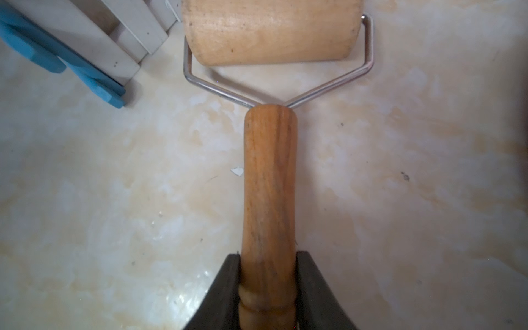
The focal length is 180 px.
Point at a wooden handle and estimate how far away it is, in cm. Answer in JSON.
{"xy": [266, 289], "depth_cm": 7.6}
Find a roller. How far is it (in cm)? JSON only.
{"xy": [235, 31], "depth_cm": 10.5}
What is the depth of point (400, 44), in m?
0.12
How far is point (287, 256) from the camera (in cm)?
8.1
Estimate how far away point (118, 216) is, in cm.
12.1
